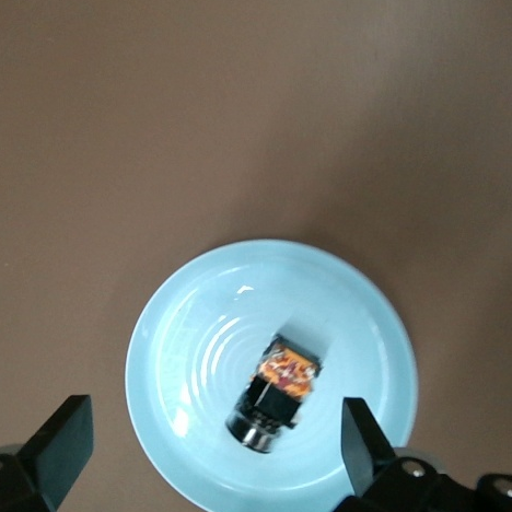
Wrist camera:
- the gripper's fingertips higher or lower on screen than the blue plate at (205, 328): Lower
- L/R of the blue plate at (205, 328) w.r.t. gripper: Left
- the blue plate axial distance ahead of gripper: 12.4 centimeters
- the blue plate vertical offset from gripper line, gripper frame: Up: 0.5 centimeters
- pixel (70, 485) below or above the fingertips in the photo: Below
